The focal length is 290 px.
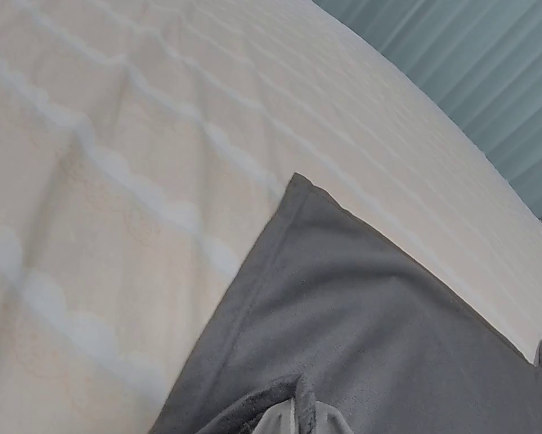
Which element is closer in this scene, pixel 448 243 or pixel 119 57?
pixel 119 57

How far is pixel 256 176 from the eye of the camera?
0.211 m

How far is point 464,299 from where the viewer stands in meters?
0.259

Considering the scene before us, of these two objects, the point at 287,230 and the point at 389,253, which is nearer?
the point at 287,230

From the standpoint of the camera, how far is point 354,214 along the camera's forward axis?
0.806ft

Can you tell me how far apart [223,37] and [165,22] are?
0.249 ft

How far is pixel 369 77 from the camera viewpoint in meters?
0.606

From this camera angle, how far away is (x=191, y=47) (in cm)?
29.2

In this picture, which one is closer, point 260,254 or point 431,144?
point 260,254

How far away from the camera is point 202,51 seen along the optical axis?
0.297 meters

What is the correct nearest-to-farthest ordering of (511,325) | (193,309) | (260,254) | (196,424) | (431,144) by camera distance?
1. (196,424)
2. (193,309)
3. (260,254)
4. (511,325)
5. (431,144)

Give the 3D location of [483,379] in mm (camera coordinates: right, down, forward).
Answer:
(188, 140, 194)

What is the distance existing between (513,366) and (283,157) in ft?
1.069

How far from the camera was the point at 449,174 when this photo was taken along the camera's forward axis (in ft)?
1.616

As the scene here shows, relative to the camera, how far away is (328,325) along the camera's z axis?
157 mm

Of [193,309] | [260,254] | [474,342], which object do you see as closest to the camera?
[193,309]

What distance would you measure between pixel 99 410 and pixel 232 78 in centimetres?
29.0

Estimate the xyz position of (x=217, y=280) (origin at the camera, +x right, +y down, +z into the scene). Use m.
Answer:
(-0.028, 0.032, 0.148)

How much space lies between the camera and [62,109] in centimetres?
16.4

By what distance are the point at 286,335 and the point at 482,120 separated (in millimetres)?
1583

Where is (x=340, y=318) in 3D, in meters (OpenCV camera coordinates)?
(0.041, 0.060, 0.164)

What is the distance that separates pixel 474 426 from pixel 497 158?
61.80 inches

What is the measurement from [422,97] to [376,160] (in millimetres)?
765
